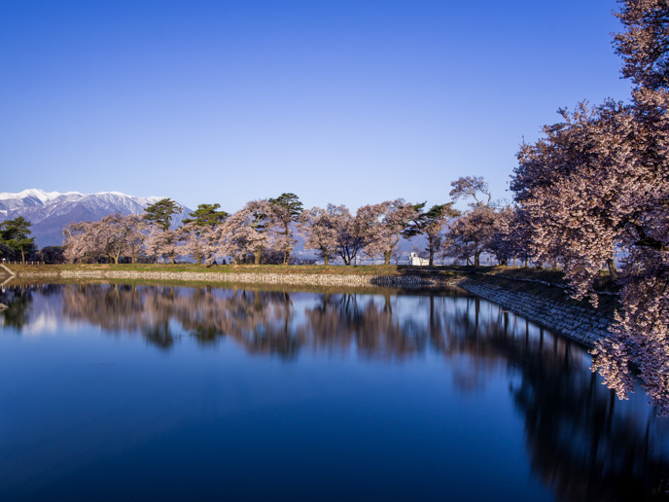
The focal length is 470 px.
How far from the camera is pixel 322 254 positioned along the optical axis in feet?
228

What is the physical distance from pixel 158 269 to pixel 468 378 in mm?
56329

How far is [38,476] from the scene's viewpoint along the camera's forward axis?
898cm

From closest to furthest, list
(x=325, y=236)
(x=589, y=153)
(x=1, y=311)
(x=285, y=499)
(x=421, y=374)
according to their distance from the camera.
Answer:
(x=285, y=499) < (x=589, y=153) < (x=421, y=374) < (x=1, y=311) < (x=325, y=236)

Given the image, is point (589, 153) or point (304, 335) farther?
point (304, 335)

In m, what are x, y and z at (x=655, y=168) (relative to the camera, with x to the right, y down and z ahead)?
(6.07, -1.56, 9.02)

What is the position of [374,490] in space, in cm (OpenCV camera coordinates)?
(72, 434, 862)

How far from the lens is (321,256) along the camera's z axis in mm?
69378

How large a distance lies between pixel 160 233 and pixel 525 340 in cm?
5966

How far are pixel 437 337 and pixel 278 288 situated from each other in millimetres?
28322

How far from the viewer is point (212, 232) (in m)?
66.1

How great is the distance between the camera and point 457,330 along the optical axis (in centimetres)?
2614

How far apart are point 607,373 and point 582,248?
2951 millimetres

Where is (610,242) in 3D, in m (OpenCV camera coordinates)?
(4.95, -0.15, 8.57)

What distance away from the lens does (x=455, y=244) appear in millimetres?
64379

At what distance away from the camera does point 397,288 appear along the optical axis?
5229cm

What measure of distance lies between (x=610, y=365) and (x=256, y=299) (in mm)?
32858

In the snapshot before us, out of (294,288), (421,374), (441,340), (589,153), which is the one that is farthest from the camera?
(294,288)

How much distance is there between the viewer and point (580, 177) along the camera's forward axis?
32.3 feet

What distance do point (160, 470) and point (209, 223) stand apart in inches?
2436

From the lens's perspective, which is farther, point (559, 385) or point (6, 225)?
point (6, 225)

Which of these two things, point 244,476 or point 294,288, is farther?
point 294,288

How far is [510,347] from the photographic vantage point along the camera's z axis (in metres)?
21.4
